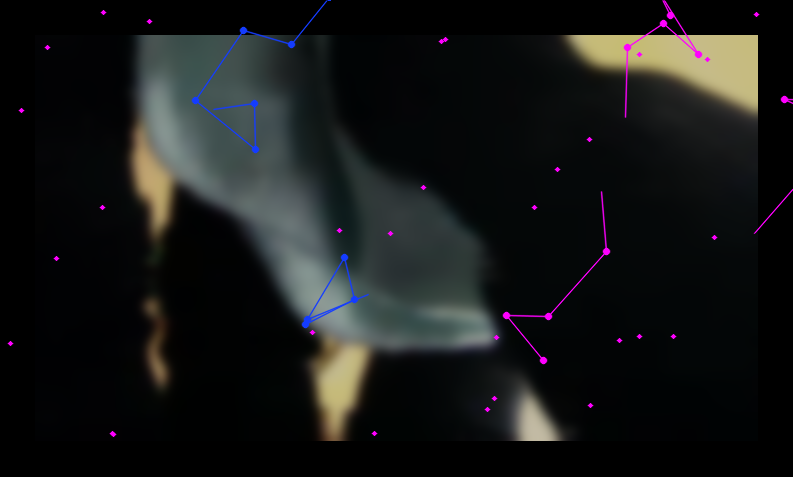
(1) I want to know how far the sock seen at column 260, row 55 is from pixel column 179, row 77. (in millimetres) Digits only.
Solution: 11
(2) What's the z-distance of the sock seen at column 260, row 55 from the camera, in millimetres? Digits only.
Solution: 93
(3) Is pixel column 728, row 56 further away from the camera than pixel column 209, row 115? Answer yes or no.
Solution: yes
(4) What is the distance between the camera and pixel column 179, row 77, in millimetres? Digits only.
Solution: 92
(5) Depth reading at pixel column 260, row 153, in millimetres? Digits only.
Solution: 97
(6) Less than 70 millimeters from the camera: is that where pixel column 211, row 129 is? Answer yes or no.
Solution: no
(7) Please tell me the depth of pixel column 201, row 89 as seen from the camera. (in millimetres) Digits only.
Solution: 93
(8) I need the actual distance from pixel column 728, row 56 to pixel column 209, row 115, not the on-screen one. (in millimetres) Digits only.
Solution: 752
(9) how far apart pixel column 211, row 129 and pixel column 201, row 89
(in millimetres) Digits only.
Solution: 6
